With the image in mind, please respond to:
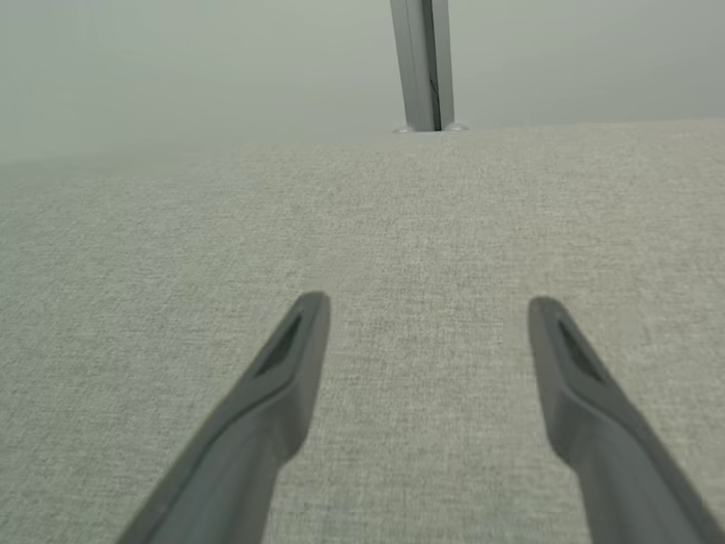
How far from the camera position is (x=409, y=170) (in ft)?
1.038

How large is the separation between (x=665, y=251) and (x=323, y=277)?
15.5 centimetres

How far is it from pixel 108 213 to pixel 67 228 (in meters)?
0.023

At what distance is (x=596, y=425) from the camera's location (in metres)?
0.073

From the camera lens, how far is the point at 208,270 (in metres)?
0.258

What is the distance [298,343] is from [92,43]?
0.753 m

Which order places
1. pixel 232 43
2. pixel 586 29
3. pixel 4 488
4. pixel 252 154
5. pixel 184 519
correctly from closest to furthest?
pixel 184 519, pixel 4 488, pixel 252 154, pixel 586 29, pixel 232 43

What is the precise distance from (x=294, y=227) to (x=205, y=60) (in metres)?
0.495

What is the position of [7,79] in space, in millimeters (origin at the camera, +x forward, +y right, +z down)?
(761, -485, -265)

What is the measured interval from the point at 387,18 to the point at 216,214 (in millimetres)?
412

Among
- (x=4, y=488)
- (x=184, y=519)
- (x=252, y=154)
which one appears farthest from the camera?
(x=252, y=154)

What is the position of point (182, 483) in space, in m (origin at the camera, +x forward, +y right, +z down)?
(0.070, -0.024, 0.028)

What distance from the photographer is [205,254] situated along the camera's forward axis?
0.270 m

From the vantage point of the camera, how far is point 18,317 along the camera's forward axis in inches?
10.12

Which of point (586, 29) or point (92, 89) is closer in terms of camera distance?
point (586, 29)

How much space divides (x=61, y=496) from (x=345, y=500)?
9.4 cm

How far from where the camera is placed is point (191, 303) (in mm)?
240

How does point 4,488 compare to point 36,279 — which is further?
point 36,279

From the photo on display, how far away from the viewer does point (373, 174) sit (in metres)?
0.318

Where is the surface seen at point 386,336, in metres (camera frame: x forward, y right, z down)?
(0.201, 0.010, 0.025)

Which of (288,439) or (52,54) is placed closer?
(288,439)

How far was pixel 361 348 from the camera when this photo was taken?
0.650 ft

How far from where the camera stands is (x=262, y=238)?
274 mm
